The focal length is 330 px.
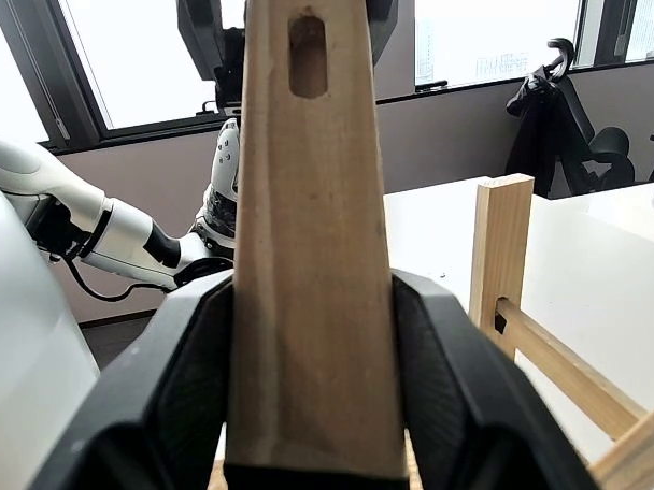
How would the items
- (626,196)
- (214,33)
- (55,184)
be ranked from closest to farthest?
(214,33) → (55,184) → (626,196)

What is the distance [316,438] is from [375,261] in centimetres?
4.4

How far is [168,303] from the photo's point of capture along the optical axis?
7.3 cm

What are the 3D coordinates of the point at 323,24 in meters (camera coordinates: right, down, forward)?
(-0.001, -0.071, 0.109)

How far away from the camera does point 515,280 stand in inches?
9.74

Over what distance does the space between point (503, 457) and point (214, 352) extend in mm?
58

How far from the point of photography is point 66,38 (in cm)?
116.6

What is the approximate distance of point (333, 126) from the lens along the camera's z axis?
0.098m

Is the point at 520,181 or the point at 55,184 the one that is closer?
the point at 520,181

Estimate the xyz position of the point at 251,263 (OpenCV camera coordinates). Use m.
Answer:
(-0.020, 0.005, 0.086)

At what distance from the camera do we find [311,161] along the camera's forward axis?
3.72 inches

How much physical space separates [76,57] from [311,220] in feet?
5.186

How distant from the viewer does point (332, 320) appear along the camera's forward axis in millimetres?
80

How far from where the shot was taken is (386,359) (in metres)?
0.078

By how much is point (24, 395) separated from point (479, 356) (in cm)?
31.4

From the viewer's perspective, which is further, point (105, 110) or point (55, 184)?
point (105, 110)

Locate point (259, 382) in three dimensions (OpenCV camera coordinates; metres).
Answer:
(-0.016, 0.032, 0.076)

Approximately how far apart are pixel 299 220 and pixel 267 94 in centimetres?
4.3

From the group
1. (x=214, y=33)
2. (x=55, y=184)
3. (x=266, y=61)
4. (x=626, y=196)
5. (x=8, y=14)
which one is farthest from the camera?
(x=8, y=14)

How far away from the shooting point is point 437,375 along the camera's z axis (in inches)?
2.40

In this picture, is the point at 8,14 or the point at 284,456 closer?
the point at 284,456

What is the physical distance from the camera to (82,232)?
33.2 cm

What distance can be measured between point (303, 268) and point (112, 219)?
33.9 cm
